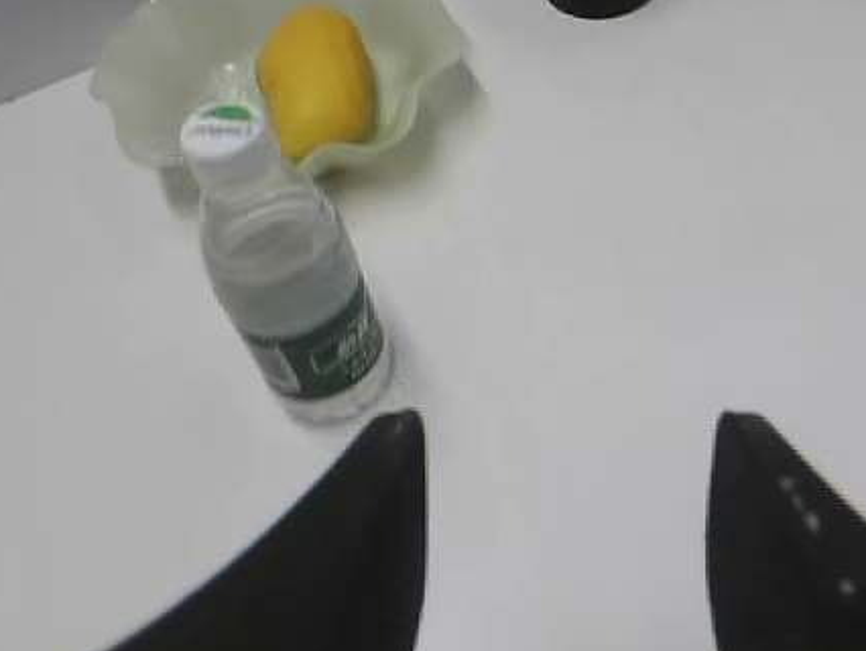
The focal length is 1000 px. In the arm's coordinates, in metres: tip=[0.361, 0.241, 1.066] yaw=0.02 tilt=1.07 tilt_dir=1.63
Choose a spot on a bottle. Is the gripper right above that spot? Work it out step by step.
Bottle: at (287, 275)
Spot straight below the gripper: below the picture
Error right in the picture ≈ -0.118 m
Error up in the picture ≈ 0.187 m
Picture right, in the arm's axes = (cos(yaw), sin(yaw)) = (cos(0.02), sin(0.02)) = (1.000, 0.020)
Picture up, in the arm's axes = (-sin(yaw), cos(yaw)) = (-0.020, 1.000)
Move = error right × picture right + error up × picture up = -0.118 × (1.000, 0.020) + 0.187 × (-0.020, 1.000) = (-0.122, 0.185) m
Goal = tip + move = (0.361, 0.241) + (-0.122, 0.185) = (0.239, 0.426) m
Length of the move = √((-0.122)² + 0.185²) = 0.222 m
Lined up (within 0.02 m)? 0.222 ≥ 0.02, so no
